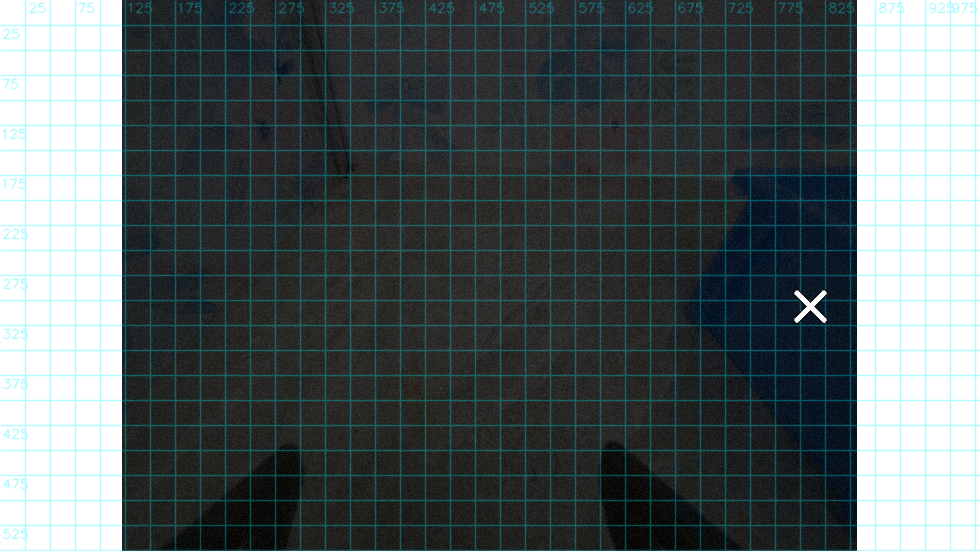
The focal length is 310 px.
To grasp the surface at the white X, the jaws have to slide right.
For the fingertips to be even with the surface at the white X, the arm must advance 4 inches.
